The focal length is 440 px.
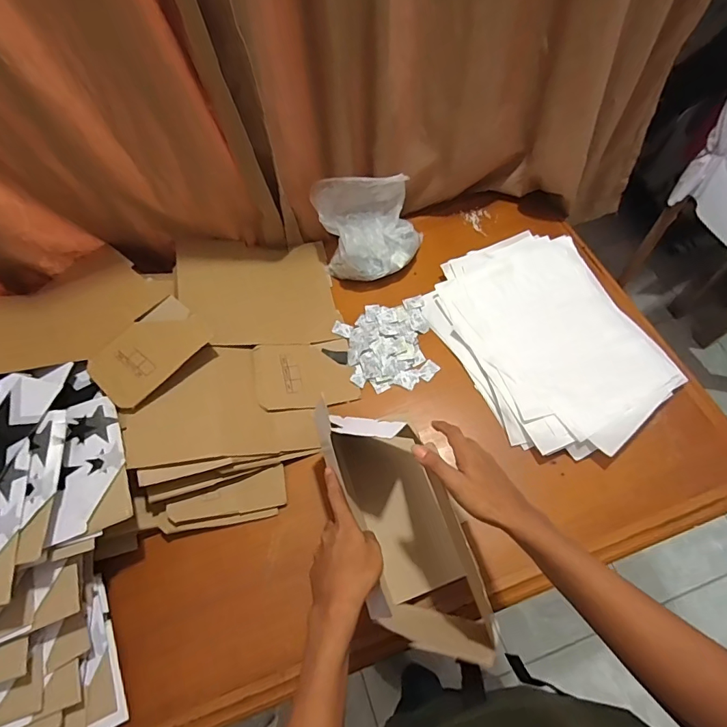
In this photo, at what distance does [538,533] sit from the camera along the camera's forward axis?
1.460 feet

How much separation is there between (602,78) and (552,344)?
1.455 feet

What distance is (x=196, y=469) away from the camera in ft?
2.32

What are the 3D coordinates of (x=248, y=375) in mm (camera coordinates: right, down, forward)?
(-207, 22, 796)

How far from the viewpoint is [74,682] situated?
61.9cm

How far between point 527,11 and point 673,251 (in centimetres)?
156.5

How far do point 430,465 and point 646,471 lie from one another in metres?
0.46

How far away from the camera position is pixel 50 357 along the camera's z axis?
72.1 centimetres

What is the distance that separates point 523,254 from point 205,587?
0.85m

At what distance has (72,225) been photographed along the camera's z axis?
86.2 cm

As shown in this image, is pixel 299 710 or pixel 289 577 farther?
pixel 289 577

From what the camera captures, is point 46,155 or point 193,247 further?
point 193,247

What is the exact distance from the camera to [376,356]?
83.9 cm

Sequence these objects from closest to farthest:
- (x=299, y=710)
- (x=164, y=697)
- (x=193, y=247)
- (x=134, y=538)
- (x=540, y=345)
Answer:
1. (x=299, y=710)
2. (x=164, y=697)
3. (x=134, y=538)
4. (x=540, y=345)
5. (x=193, y=247)

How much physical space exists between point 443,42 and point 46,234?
78.7cm

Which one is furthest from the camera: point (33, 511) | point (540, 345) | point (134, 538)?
point (540, 345)

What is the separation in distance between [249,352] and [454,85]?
1.949ft

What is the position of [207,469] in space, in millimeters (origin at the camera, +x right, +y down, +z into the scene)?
(-252, 171, 714)

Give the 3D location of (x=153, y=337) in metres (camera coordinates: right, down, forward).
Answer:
(-0.363, -0.044, 0.763)

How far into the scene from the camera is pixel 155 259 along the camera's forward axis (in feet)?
3.23

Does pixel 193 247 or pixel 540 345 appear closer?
pixel 540 345

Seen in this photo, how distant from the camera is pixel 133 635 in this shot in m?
0.67

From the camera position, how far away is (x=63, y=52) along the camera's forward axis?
1.838 feet
